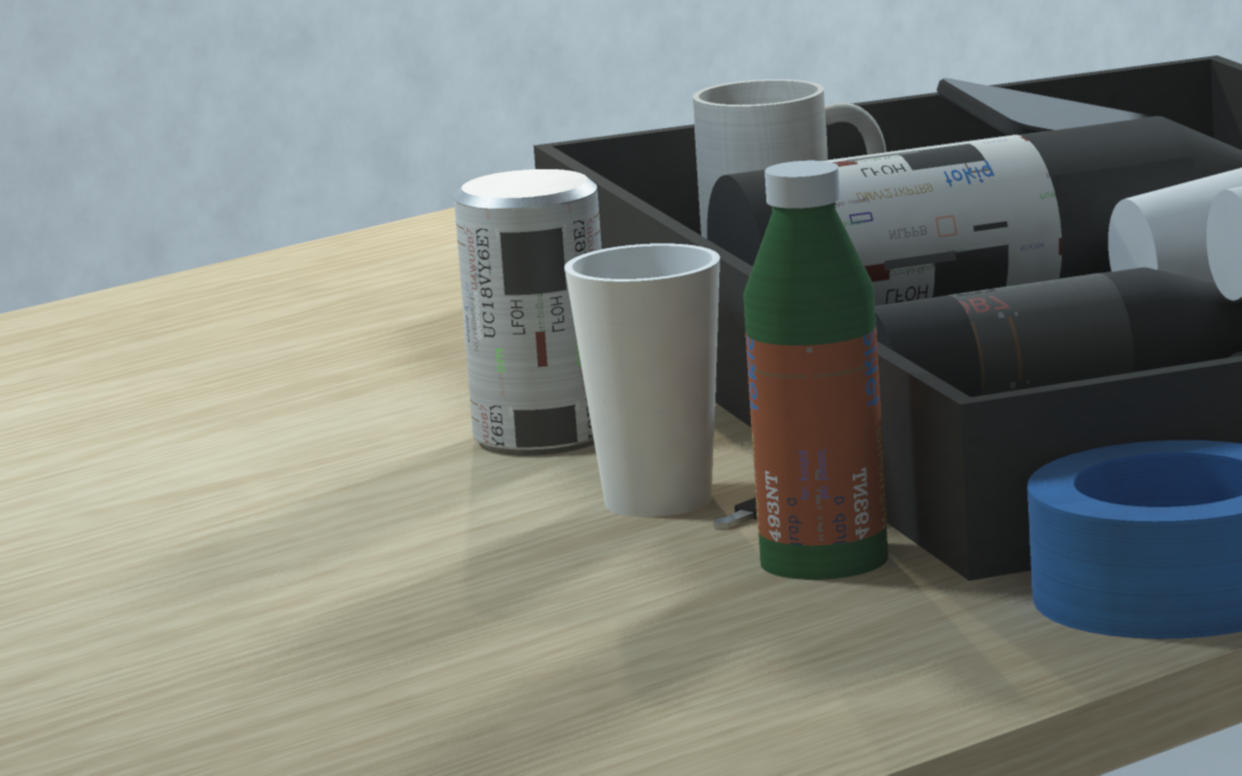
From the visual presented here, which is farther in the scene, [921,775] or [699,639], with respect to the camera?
[699,639]

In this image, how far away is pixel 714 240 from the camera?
2.163m

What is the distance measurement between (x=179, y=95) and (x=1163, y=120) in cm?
228.2

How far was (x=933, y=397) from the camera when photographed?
178.1 cm

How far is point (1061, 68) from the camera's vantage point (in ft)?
16.234

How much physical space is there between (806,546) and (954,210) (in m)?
0.381

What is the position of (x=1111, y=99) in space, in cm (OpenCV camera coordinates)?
(27.1, -16.0, 239.7)

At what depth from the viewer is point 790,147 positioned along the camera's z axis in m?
2.247

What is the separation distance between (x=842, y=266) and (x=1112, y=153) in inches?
16.83

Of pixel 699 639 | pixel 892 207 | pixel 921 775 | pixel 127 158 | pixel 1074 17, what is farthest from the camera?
pixel 1074 17

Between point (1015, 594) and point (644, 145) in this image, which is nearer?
point (1015, 594)

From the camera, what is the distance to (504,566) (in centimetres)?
183.4

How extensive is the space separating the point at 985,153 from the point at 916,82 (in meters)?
2.707

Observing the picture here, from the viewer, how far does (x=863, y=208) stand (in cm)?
211.2

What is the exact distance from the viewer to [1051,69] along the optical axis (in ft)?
16.210

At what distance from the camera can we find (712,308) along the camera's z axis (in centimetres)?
187.7

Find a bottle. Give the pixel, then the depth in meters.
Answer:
[814, 386], 1.765 meters

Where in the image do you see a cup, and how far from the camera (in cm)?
[649,371], 186.6 cm

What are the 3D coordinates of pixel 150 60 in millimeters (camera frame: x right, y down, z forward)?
(-469, -327, 4320)
